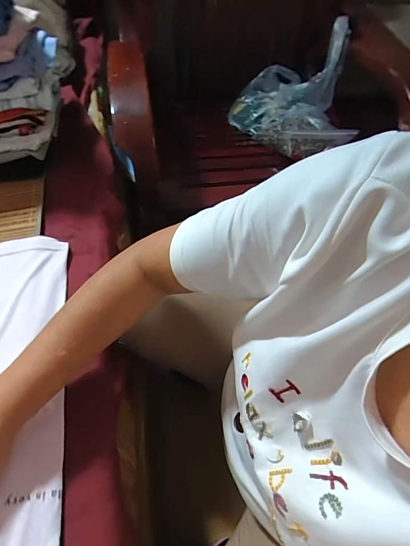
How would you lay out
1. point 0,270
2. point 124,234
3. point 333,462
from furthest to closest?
point 124,234 > point 0,270 > point 333,462

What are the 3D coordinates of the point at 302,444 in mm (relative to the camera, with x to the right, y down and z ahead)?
(82, 145, 279)

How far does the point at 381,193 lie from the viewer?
0.666 ft

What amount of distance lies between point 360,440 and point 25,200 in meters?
0.58

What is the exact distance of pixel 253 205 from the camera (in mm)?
287

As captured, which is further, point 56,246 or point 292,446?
point 56,246

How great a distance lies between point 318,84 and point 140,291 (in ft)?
2.36

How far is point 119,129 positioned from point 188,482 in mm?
733

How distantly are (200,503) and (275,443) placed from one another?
52.9 centimetres

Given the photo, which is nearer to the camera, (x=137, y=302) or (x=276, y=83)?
(x=137, y=302)

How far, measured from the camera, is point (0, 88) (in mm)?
544

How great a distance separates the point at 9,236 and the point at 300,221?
0.48m

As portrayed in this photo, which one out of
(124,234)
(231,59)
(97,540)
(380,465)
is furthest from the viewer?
(231,59)

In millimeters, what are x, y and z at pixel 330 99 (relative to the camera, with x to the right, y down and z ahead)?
(323, -448, 853)

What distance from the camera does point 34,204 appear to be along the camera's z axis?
1.833 ft

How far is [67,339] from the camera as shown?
351 millimetres

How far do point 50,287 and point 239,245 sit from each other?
0.31m

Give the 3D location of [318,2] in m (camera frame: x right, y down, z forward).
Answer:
(0.292, -0.696, 0.850)

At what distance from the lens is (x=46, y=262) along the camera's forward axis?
0.50 metres

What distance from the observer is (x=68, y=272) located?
0.52 metres

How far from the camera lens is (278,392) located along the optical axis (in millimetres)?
285

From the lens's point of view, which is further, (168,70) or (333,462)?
(168,70)

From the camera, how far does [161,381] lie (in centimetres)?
77.5
